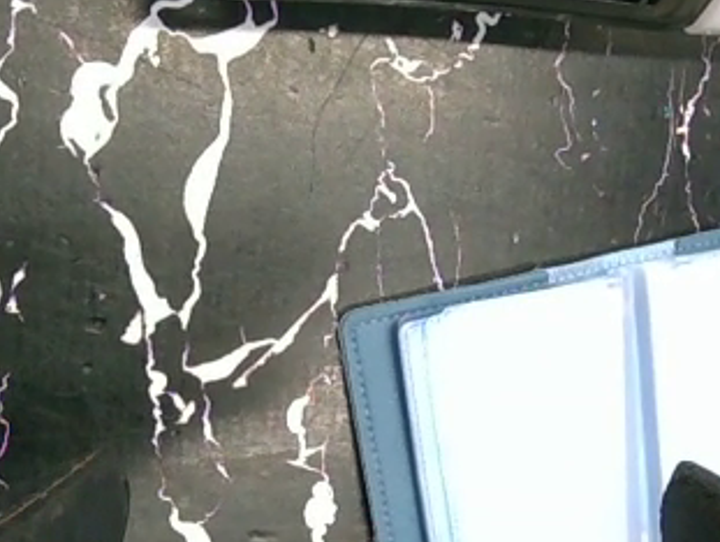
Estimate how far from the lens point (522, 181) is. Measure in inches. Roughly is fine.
9 inches
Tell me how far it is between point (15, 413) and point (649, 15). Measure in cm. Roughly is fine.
17 centimeters
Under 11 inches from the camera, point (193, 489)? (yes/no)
Yes
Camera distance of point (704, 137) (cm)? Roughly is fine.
26 centimeters
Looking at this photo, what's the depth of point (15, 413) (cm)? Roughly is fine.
20 centimeters
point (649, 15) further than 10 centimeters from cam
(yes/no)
Yes
